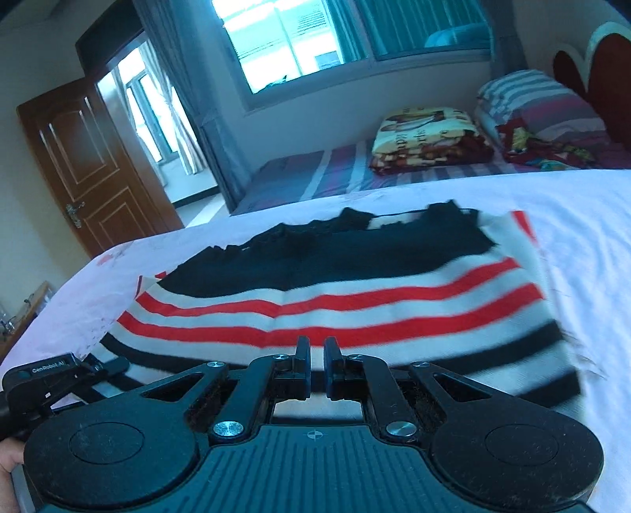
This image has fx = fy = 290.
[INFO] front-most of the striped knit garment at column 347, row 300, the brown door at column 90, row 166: striped knit garment
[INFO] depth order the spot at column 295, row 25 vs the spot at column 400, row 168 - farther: spot at column 295, row 25
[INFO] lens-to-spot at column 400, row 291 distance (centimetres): 21
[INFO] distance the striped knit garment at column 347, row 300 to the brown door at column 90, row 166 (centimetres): 234
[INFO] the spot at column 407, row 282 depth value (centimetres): 22
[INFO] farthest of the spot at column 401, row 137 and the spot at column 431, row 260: spot at column 401, row 137
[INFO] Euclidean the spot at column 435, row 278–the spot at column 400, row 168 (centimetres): 100
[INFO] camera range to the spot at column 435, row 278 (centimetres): 22
